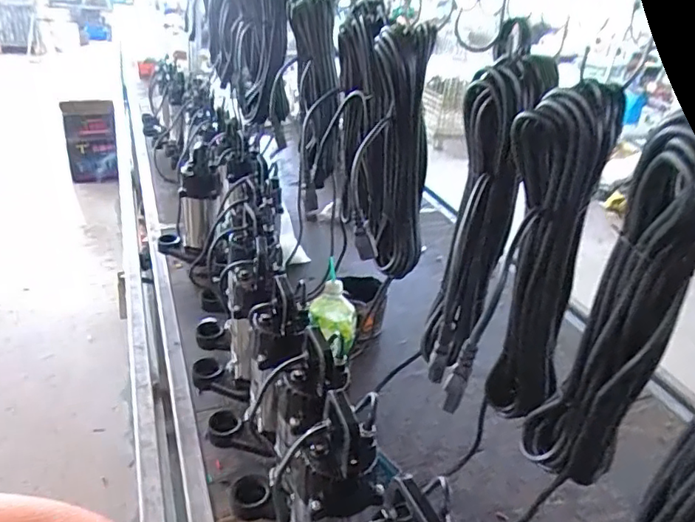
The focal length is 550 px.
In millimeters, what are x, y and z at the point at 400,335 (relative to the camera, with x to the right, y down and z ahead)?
(122, 171, 1268)

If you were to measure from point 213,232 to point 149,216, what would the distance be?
104.0 centimetres

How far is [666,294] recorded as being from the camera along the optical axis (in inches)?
15.61

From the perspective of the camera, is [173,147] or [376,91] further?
[173,147]

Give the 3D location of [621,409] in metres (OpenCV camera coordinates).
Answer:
(0.230, 0.125, 0.463)

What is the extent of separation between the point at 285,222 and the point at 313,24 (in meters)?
0.613

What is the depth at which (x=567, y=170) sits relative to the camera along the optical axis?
0.435 metres

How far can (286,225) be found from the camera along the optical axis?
1.554m

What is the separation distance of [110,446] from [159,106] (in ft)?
4.037

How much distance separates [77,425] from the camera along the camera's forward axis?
6.373 ft

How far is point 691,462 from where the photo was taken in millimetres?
357

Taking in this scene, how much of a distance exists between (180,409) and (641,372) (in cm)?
80.5

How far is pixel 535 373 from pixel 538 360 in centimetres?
1.7

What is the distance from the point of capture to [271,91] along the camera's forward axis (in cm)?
134.4

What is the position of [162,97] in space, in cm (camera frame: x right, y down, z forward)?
(-66.8, -58.9, 199.1)

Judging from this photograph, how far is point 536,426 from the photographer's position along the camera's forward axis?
0.523m

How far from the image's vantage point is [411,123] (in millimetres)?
703

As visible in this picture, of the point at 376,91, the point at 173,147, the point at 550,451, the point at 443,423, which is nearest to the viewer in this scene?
the point at 550,451

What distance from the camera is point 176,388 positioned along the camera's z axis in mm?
1055

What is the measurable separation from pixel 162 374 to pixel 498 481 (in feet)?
3.937

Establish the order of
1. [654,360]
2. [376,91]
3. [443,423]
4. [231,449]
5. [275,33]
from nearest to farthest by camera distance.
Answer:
[654,360], [376,91], [231,449], [443,423], [275,33]

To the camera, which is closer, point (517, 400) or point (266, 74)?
point (517, 400)

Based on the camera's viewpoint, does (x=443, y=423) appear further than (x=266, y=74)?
No
